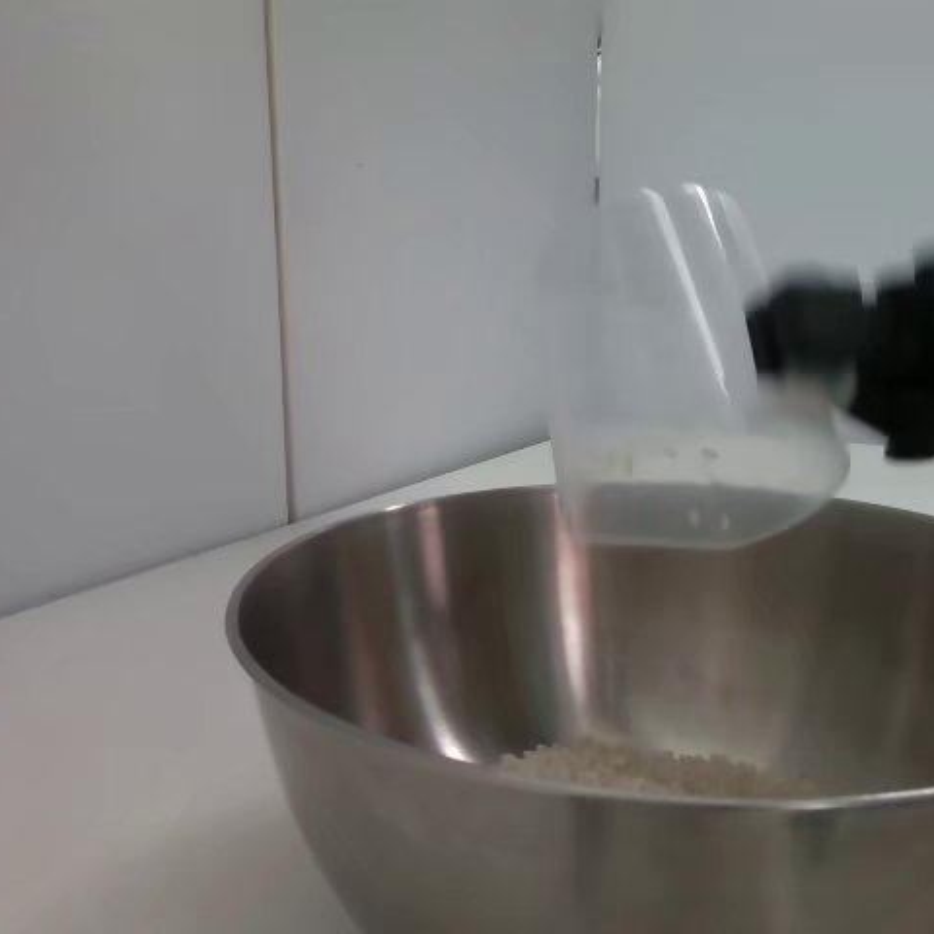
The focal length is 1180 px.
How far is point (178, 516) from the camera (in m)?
0.64
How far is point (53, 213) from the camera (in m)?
0.56
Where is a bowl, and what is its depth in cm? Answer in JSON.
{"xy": [870, 652], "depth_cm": 36.0}
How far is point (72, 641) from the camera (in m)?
0.53
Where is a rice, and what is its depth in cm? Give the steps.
Pixel: (590, 763)
Edge pixels: (519, 755), (815, 789)
Size in the image = √((815 - 519)² + (789 - 755)²) = 298 px
Physical size ≈ 9.2 cm
Distance from the camera = focal length × physical size / size in the image = 1180 × 9.2 / 298 = 36.4 cm
